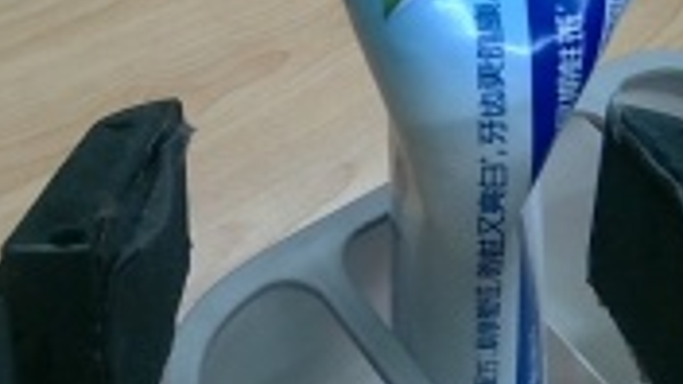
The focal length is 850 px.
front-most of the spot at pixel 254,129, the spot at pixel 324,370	spot at pixel 324,370
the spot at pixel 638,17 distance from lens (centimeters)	37.8
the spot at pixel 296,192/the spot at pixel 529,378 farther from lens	spot at pixel 296,192
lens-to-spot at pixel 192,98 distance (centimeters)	31.1
